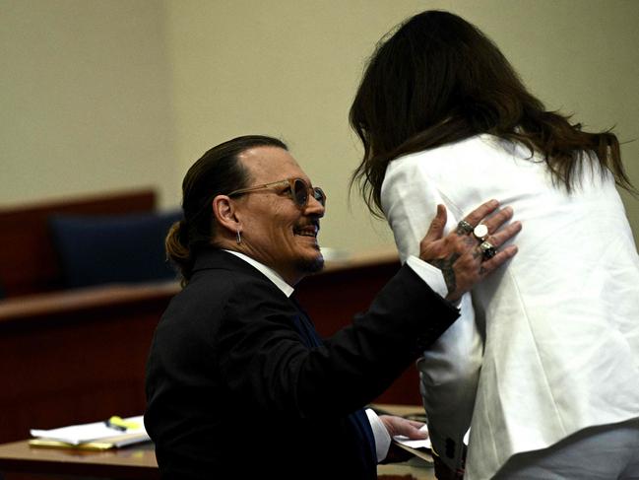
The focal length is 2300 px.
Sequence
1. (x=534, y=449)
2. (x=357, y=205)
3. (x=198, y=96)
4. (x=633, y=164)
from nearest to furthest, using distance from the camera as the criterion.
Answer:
(x=534, y=449) → (x=633, y=164) → (x=357, y=205) → (x=198, y=96)

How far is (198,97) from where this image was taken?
16078 mm

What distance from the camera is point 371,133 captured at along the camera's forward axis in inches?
167

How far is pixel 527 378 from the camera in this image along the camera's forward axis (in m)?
3.71

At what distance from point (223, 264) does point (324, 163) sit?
9.55 metres

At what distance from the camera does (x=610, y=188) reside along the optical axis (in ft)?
13.3

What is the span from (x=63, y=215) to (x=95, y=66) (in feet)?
7.01

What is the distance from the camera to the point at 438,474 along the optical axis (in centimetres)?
431

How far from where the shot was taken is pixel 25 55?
49.7 ft

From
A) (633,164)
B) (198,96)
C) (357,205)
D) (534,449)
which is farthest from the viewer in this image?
(198,96)

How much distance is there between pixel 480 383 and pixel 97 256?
30.1 feet

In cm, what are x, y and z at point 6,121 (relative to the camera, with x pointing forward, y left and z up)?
(1497, 204, 77)

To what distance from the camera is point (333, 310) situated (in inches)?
366

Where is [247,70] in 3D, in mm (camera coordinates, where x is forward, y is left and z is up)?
(14906, 466, 1097)

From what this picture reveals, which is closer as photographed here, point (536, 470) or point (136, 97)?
point (536, 470)

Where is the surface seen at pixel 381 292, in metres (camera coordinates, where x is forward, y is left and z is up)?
(3.66, -0.10, -0.08)

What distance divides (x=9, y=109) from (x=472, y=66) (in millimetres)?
11112

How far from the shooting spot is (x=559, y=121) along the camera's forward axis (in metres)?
4.07

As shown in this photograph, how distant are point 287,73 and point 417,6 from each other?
482 centimetres

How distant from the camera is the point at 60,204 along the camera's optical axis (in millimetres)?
14000

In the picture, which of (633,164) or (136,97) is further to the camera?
(136,97)

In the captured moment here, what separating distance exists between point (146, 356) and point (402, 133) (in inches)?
169

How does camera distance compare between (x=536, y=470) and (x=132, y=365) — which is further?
(x=132, y=365)
